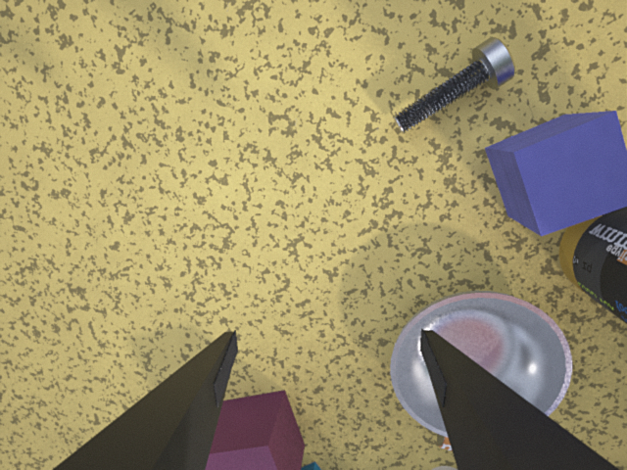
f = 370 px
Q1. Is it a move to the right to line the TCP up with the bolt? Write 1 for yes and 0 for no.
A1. 1

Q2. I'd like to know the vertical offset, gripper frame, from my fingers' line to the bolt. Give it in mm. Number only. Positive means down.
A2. -107

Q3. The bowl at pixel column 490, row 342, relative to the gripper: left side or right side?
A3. right

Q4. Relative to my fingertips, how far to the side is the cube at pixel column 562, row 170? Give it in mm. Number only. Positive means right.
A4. 103

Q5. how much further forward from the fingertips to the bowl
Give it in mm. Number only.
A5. 70

